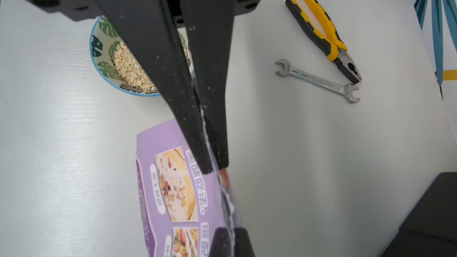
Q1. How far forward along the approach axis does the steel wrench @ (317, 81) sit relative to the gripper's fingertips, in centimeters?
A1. Approx. 27.9 centimeters.

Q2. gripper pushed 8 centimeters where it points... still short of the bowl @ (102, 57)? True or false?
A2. True.

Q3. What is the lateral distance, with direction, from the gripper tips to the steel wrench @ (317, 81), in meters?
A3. 0.138 meters right.

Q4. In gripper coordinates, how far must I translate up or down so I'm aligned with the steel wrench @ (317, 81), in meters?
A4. 0.026 meters down.

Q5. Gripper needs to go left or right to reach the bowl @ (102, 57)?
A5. Left.

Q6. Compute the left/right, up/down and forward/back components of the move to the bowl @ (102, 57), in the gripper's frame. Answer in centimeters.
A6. 15.0 centimeters left, 2.9 centimeters up, 19.1 centimeters forward.

